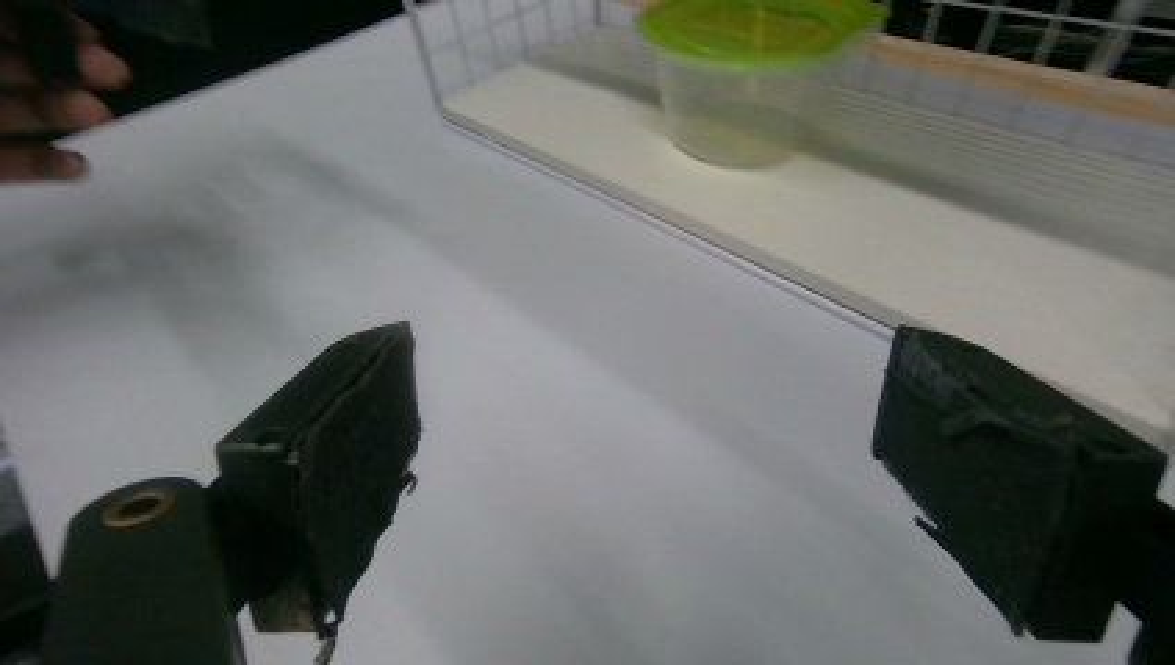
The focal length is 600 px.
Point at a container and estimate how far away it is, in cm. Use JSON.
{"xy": [749, 51], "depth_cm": 25.6}
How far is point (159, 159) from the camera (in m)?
0.406
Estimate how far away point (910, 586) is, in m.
0.173
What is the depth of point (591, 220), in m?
0.311
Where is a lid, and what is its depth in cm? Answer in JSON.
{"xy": [719, 31], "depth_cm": 28.7}
